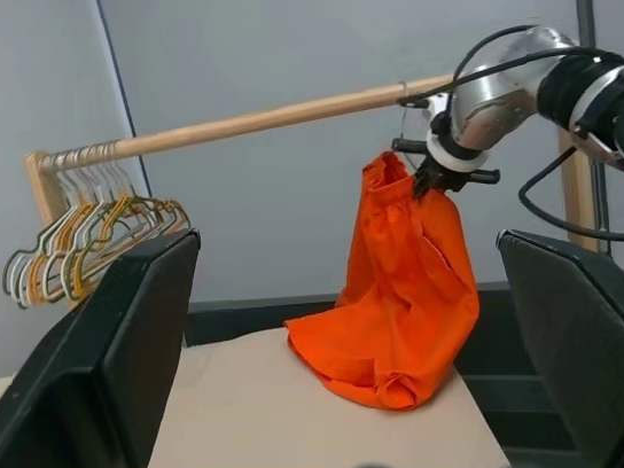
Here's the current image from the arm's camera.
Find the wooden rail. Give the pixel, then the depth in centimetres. (250, 125), 66.0 centimetres
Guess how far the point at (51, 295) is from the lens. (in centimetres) ~58.7 centimetres
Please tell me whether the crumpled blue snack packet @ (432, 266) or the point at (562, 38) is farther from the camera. I can't spot any crumpled blue snack packet.
